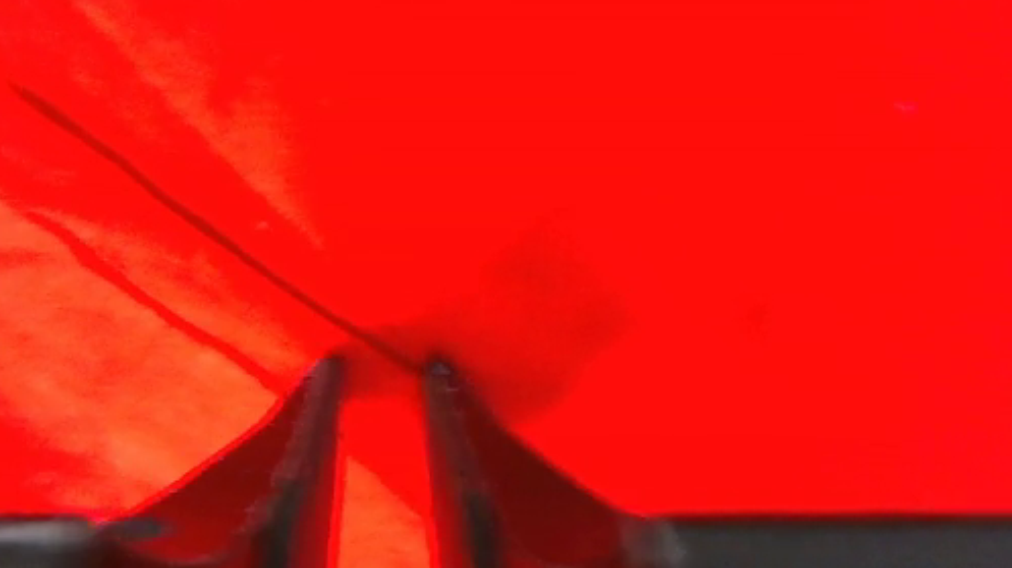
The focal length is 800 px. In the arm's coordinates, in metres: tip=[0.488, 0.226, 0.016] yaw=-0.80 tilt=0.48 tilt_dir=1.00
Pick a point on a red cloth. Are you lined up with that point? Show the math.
Red cloth: pixel (157, 88)
Going straight down, the gripper lands at: (379, 373)
Gap right in the picture: about -0.036 m
Gap up in the picture: about 0.053 m
Picture right, in the arm's axes = (cos(yaw), sin(yaw)) = (cos(-0.80), sin(-0.80)) = (0.697, -0.717)
Picture up, in the arm's axes = (-sin(yaw), cos(yaw)) = (0.717, 0.697)
Move = gap right * picture right + gap up * picture up = -0.036 * (0.697, -0.717) + 0.053 * (0.717, 0.697) = (0.013, 0.063) m
Goal = tip + move = (0.488, 0.226) + (0.013, 0.063) = (0.501, 0.289) m
Length of the move = sqrt(0.013^2 + 0.063^2) = 0.064 m
Lined up (within 0.02 m)? 0.064 >= 0.02, so no
